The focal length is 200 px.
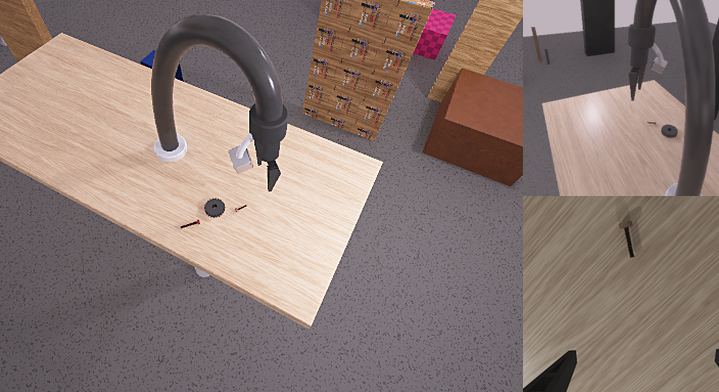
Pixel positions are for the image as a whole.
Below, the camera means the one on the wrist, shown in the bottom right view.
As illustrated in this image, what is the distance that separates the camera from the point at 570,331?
0.216m

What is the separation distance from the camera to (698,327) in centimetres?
21.7

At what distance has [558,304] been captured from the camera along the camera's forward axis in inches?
8.23

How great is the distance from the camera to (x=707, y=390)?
0.236 m

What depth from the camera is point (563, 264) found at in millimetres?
201

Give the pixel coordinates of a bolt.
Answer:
(628,236)

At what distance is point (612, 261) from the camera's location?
0.201 m

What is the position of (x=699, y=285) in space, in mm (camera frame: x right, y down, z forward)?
(80, -9, 206)

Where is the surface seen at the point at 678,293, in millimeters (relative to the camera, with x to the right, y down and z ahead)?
(59, -1, 208)

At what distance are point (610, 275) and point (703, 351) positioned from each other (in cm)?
13.5

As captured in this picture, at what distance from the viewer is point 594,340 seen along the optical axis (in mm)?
219

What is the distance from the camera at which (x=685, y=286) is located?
20.7 cm
